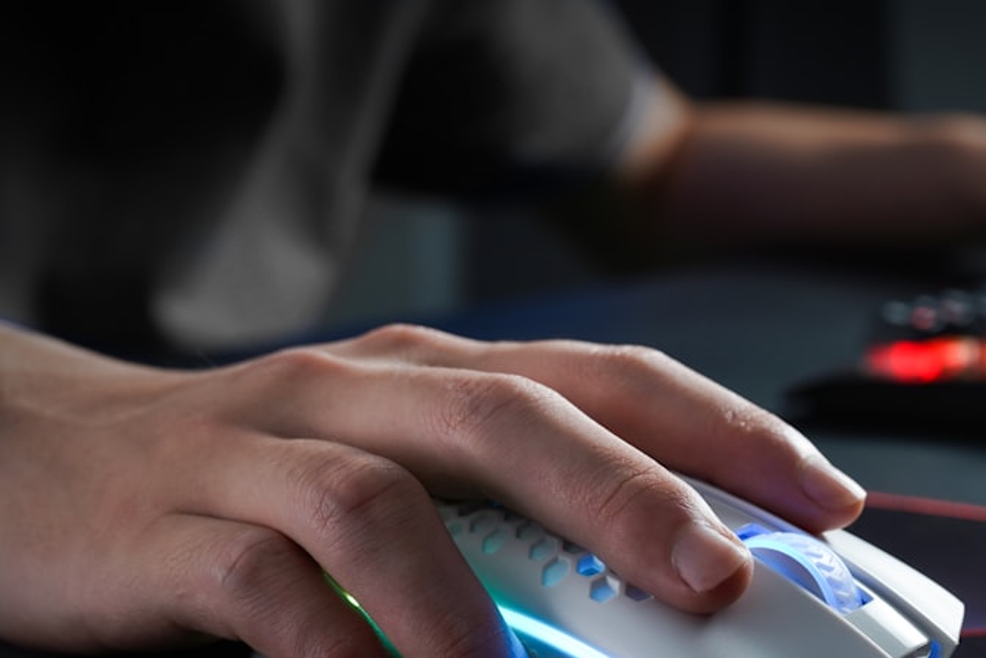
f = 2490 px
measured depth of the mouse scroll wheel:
40.6 centimetres
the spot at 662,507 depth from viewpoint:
40.0 centimetres
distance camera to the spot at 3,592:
43.8 centimetres
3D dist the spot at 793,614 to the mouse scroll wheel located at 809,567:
1.2 centimetres
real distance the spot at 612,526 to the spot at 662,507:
0.9 centimetres
